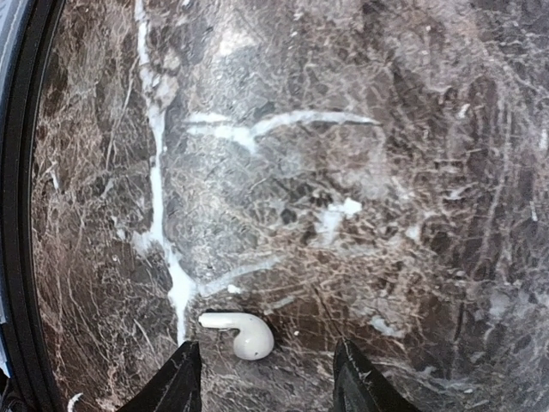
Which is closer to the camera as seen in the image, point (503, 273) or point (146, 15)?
point (503, 273)

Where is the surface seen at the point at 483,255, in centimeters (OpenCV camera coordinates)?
(8.2, 1.8, 8.9)

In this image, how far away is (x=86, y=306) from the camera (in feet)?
0.43

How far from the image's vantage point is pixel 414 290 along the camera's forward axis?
0.317ft

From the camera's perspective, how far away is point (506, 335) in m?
0.09

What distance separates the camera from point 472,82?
0.09 meters

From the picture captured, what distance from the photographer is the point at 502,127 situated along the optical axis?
84 mm

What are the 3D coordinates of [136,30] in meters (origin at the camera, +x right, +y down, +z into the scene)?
(-0.062, -0.085, 0.115)

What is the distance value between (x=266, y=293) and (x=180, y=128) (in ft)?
0.24

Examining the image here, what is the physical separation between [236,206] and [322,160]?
0.04 m

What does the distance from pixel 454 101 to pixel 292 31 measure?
0.218 feet

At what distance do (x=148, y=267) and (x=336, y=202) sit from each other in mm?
83

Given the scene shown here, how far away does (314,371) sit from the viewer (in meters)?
0.11

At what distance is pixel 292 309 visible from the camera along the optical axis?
0.352 feet

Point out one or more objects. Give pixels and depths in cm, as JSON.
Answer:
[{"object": "loose earbud", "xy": [254, 337], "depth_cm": 10.1}]

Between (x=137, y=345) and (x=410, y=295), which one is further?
(x=137, y=345)

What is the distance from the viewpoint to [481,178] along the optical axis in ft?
0.29
